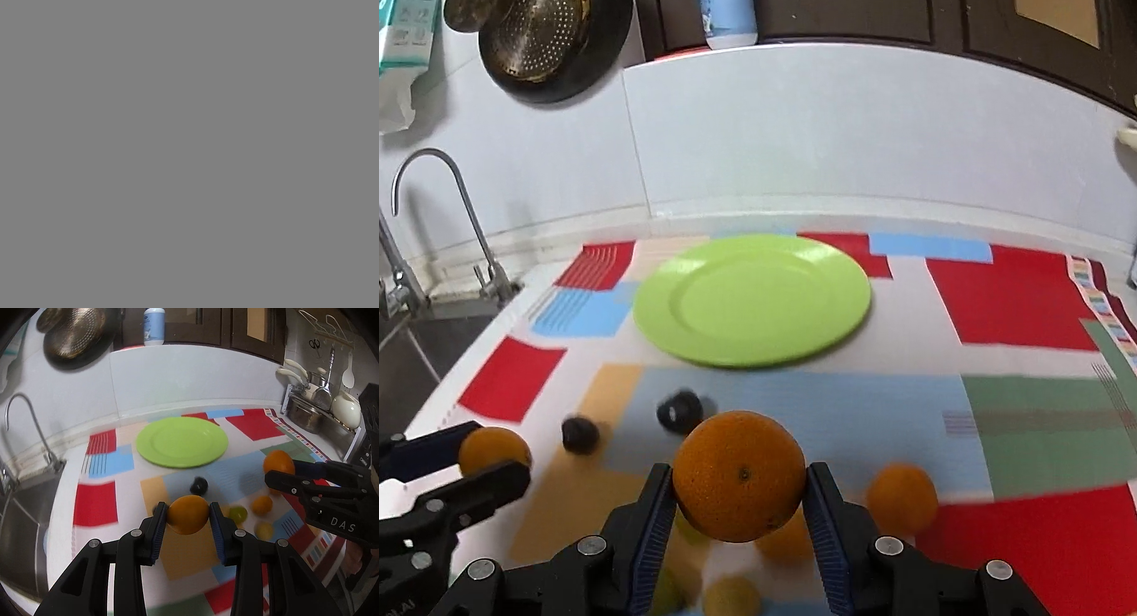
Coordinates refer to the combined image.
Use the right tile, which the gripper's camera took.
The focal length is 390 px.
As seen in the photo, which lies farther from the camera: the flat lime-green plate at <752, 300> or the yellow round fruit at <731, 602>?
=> the flat lime-green plate
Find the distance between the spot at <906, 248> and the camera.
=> approximately 42.3 centimeters
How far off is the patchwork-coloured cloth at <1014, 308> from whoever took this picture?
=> approximately 33.3 centimeters
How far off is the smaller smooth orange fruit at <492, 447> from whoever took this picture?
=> approximately 13.5 centimeters
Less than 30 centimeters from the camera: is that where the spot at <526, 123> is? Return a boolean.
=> false
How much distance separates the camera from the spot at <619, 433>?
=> approximately 24.5 centimeters
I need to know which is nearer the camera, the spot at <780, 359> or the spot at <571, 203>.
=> the spot at <780, 359>
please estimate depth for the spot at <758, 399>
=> approximately 26.3 centimeters
